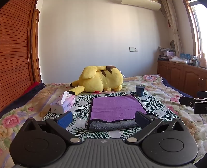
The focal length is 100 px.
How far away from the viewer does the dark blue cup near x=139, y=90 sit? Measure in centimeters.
62.4
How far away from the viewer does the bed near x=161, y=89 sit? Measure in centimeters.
78.9
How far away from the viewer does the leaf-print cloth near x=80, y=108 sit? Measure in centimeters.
51.1
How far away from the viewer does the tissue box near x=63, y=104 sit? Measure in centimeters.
43.9
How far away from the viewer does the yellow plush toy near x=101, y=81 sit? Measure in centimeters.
78.5
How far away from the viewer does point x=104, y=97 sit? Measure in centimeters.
63.7
